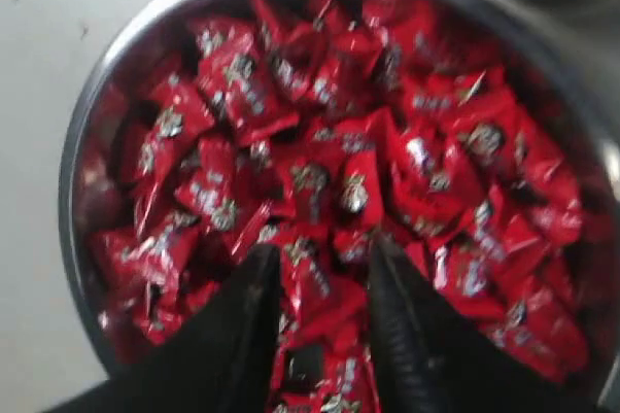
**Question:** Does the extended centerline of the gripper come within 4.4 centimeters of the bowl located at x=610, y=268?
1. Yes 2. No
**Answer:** 2

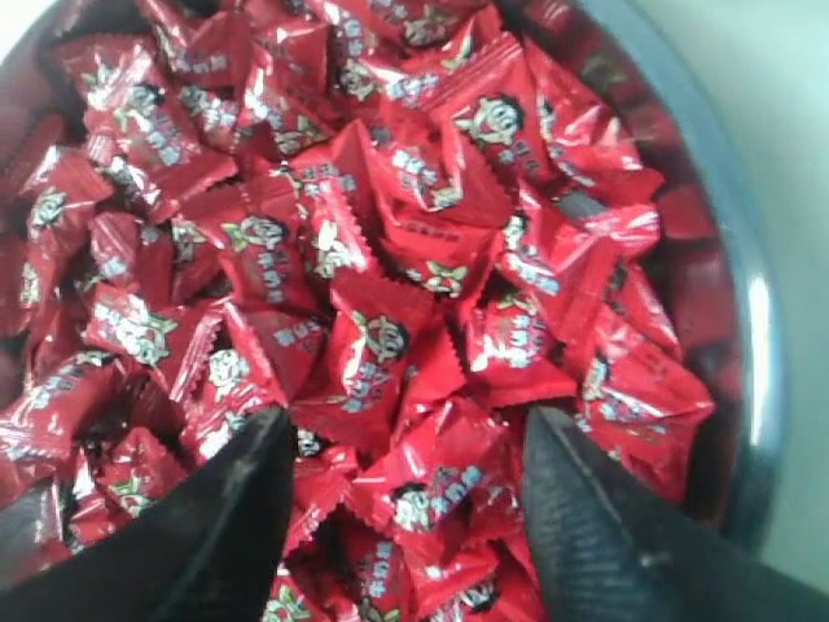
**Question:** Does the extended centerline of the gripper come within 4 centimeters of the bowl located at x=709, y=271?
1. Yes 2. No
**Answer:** 2

